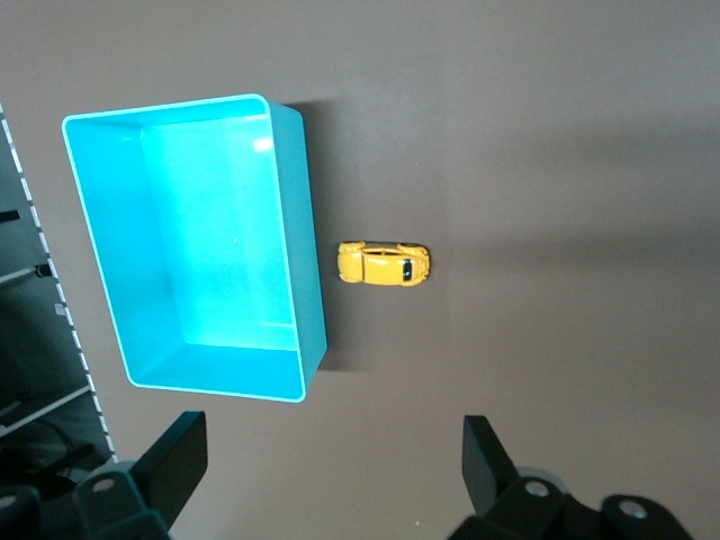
longest side of the car: 11 centimetres.
the car aperture needed: 5 centimetres.
viewer distance to the bin: 45 centimetres.
the car depth estimate: 49 centimetres.
